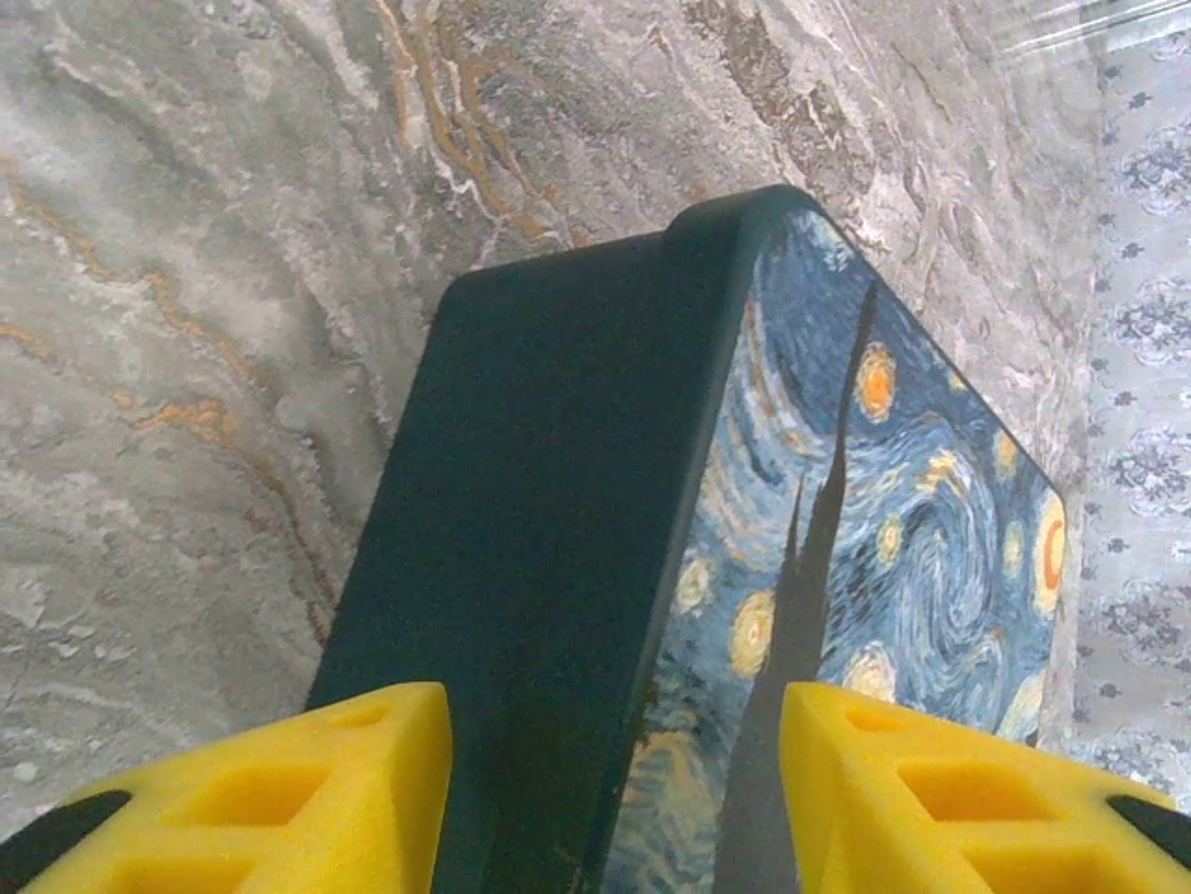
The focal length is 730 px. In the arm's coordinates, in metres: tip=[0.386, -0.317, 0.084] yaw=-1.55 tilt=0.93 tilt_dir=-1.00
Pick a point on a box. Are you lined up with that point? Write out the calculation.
Box: at (559, 561)
Spot straight below the gripper: (606, 718)
Error right in the image: about -0.004 m
Error up in the image: about 0.020 m
Image right, in the arm's axes = (cos(yaw), sin(yaw)) = (cos(-1.55), sin(-1.55)) = (0.021, -1.000)
Image up, in the arm's axes = (-sin(yaw), cos(yaw)) = (1.000, 0.021)
Move = error right * image right + error up * image up = -0.004 * (0.021, -1.000) + 0.020 * (1.000, 0.021) = (0.020, 0.004) m
New position = tip + move = (0.386, -0.317) + (0.020, 0.004) = (0.406, -0.313) m
Length of the move = sqrt(0.020^2 + 0.004^2) = 0.02040 m
Lined up (within 0.02 m)? 0.02040 >= 0.02, so no
